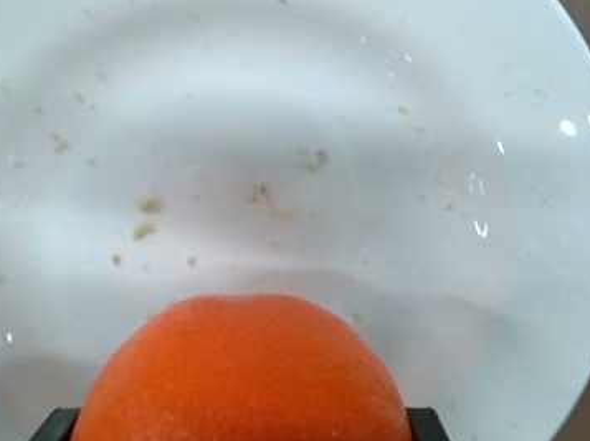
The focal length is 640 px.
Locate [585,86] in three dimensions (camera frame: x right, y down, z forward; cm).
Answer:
(7.7, -3.5, 16.8)

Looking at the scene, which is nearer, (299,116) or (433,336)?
(299,116)

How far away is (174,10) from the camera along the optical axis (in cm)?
16.3

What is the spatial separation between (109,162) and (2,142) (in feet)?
0.10

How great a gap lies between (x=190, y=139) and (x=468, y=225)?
0.09 m

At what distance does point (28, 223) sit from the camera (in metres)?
0.18

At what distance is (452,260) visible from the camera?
0.20 metres

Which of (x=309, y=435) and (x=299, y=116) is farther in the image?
(x=299, y=116)

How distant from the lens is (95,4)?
0.521 ft

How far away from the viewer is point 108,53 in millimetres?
167

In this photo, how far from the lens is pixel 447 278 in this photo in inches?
7.88

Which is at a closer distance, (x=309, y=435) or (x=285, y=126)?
(x=309, y=435)

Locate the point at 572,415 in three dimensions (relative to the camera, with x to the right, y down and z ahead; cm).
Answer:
(10.7, 7.5, 25.2)

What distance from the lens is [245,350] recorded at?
0.423 feet

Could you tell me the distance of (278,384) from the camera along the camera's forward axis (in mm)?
124

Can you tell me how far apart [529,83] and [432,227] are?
0.05 m

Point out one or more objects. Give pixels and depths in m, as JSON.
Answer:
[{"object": "plate", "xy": [247, 83], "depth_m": 0.178}]

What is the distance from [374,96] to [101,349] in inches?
4.54
